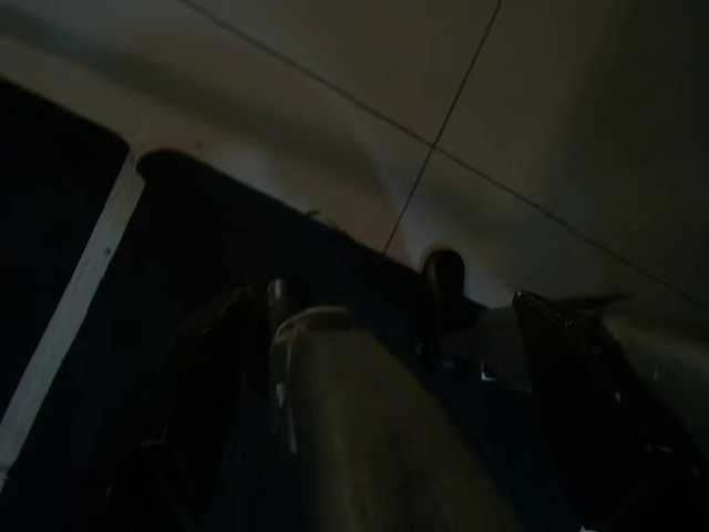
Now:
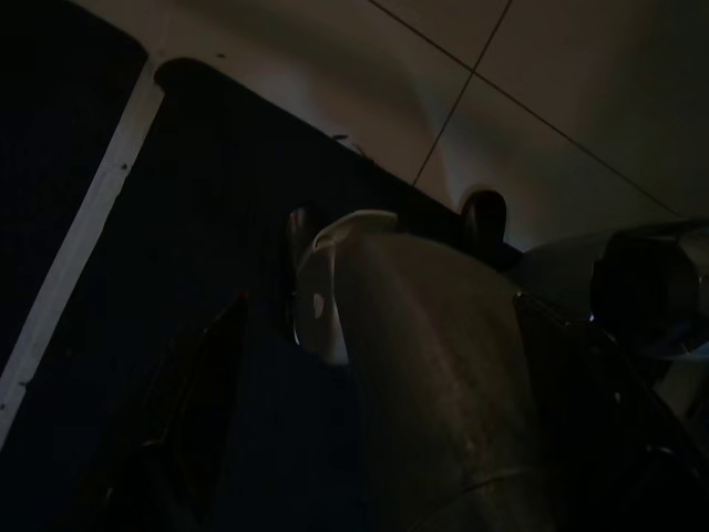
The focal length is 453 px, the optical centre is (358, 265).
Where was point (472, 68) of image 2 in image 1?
[432, 143]
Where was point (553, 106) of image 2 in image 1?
[510, 174]
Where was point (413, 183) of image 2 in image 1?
[384, 251]
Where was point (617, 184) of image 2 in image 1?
[576, 241]
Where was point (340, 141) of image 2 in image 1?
[313, 217]
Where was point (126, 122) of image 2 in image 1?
[110, 210]
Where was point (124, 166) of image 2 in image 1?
[107, 251]
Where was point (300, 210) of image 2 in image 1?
[278, 281]
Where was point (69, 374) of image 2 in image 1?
[54, 453]
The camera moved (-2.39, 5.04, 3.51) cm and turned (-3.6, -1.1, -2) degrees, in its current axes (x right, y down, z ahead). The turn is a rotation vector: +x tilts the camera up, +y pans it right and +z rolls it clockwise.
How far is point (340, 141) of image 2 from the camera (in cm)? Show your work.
Same point in image 1: (313, 217)
Lens distortion: small
Without the rotation = (313, 217) rotated by (3.6, 1.1, 2) degrees = (324, 187)
Shift in y = 187 - 141 = 46 px
Pixels from centre = 187 - 265 = -78 px
Depth = (focal length * move down - pixels from centre * move ahead) / shift = (453 * 5.04 - (-78) * 3.51) / 46 = (2283.12 - (-273.78)) / 46 = 2556.9 / 46 = 55.6 cm
